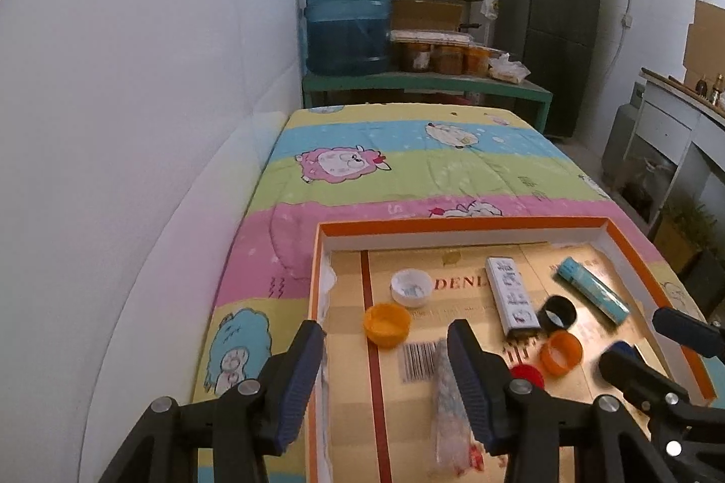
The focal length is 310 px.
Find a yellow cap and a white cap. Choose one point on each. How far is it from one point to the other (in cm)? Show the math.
Yellow cap: pixel (386, 323), depth ≈ 20.0 cm
White cap: pixel (410, 288), depth ≈ 22.5 cm
Offset in the image plane ≈ 2.6 cm
Depth offset = 22.5 − 20.0 = 2.5 cm
Total distance = √(offset in the image plane² + depth offset²) = √(2.6² + 2.5²) = 3.6 cm
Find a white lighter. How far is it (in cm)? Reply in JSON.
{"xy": [511, 298], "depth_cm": 21.3}
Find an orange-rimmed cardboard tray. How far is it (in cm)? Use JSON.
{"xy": [460, 225], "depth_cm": 26.1}
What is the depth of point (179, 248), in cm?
18.6
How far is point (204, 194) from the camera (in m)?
0.23
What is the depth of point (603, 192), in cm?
38.8
